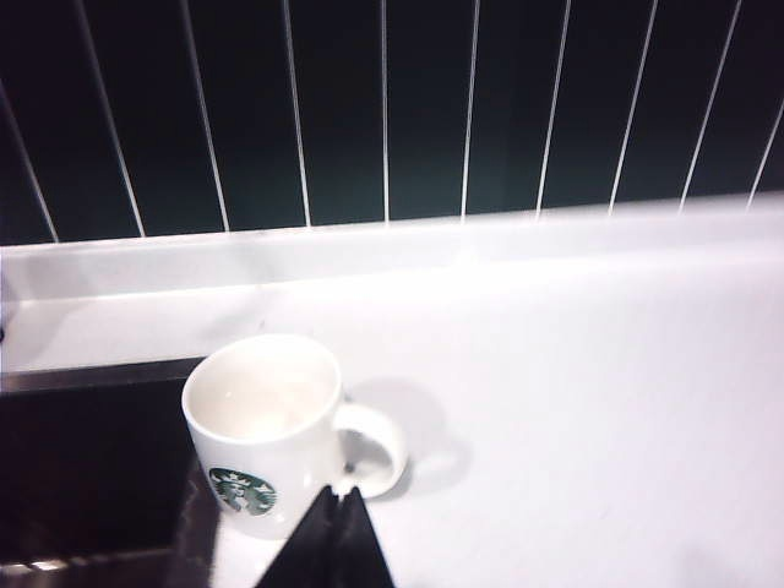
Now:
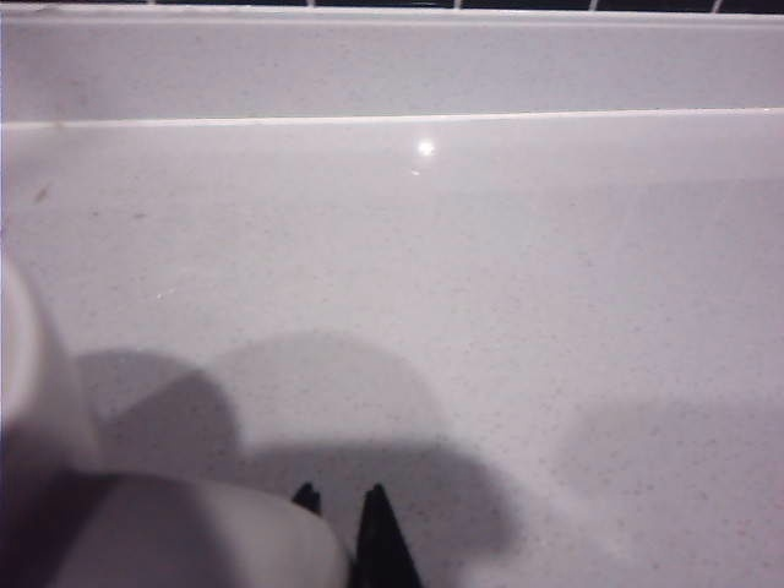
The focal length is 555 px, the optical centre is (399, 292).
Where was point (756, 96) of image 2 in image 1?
[648, 246]
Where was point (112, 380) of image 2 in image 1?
hidden
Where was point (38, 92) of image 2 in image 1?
[250, 271]
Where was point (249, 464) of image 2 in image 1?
hidden
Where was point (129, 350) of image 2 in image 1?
hidden
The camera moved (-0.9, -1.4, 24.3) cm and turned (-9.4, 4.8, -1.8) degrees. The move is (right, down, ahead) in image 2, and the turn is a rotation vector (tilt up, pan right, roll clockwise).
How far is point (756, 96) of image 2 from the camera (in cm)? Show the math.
Same point in image 1: (648, 246)
Lens distortion: small
Without the rotation = (648, 246) rotated by (9.4, -4.8, 1.8) degrees = (602, 163)
Shift in x = 602 − 756 = -154 px
Pixels from centre = 602 − 399 = 203 px
Depth = (focal length × move right − pixels from centre × move ahead) ÷ shift = (555 × (-0.9) − 203 × 24.3) ÷ (-154) = (-499.5 − 4932.9) ÷ (-154) = -5432.4 ÷ (-154) = 35.3 cm
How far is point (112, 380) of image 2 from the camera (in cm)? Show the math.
Same point in image 1: hidden, so can't triangulate
Depth by eye ≈ 17.8 cm
